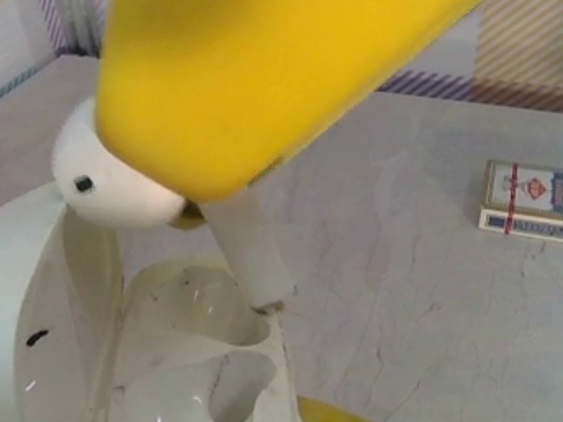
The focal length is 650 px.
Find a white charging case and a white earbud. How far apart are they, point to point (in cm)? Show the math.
White charging case: pixel (53, 368), depth ≈ 5.9 cm
White earbud: pixel (112, 195), depth ≈ 6.4 cm
Offset across the image ≈ 1.7 cm
Depth offset = 6.4 - 5.9 = 0.5 cm
Straight-line distance = √(offset across the image² + depth offset²) = √(1.7² + 0.5²) = 1.8 cm
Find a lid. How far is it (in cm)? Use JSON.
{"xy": [13, 323], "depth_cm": 5.5}
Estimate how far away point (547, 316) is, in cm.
36.7
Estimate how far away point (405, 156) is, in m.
0.51
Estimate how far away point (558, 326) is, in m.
0.36
